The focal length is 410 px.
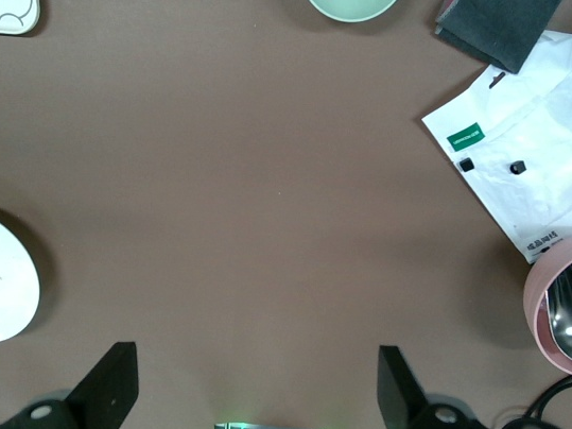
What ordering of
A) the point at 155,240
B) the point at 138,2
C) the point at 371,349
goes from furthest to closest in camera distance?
the point at 371,349 > the point at 155,240 > the point at 138,2

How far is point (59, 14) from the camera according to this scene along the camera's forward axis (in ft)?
1.630

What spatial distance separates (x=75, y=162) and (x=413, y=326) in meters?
0.539

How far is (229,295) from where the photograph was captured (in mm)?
616

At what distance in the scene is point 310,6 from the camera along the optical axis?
0.482 meters

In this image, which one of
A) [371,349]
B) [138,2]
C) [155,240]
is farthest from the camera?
[371,349]

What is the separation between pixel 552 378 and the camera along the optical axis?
0.639 metres

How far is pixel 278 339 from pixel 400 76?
416mm

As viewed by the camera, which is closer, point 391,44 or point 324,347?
point 391,44

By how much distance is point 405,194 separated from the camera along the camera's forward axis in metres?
0.553

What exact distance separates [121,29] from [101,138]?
5.60 inches

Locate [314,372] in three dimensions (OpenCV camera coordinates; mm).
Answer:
(45, 250, 654)

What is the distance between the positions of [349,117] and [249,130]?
0.130 metres

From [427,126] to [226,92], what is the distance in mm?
260

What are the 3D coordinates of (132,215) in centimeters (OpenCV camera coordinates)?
(-21.7, 0.1, 58.0)

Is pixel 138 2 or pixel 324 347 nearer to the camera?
pixel 138 2

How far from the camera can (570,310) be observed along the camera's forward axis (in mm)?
529

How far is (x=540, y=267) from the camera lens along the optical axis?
0.522 metres

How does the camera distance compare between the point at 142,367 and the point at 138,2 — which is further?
the point at 142,367

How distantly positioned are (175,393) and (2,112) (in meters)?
0.493

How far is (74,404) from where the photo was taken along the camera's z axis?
11.4cm

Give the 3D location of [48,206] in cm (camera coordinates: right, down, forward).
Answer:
(-33.8, -1.1, 58.1)

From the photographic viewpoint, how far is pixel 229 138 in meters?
0.538
